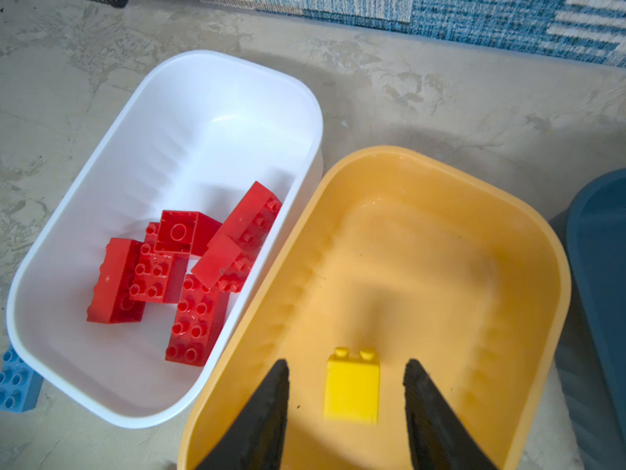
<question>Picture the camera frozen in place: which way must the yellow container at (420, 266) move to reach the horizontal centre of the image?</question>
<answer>left</answer>
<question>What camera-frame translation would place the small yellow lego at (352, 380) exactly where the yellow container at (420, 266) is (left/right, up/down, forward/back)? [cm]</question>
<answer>5.8 centimeters to the right, 6.5 centimeters up, 4.6 centimeters forward</answer>
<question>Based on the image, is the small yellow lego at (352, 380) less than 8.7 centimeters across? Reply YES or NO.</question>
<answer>YES</answer>
